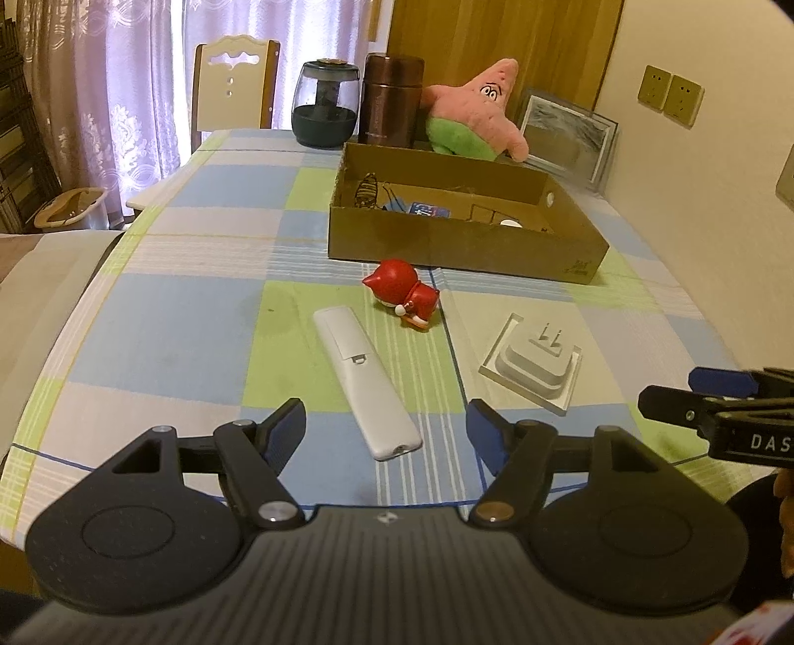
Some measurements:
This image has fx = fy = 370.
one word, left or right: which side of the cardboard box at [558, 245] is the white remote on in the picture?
left
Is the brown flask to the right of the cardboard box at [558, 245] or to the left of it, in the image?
left
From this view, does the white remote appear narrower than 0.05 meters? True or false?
True
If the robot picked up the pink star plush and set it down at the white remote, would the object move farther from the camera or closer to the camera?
closer
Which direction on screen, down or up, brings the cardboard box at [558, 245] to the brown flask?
up
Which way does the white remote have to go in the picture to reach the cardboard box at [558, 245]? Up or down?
up
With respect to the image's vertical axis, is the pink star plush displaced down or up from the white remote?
up
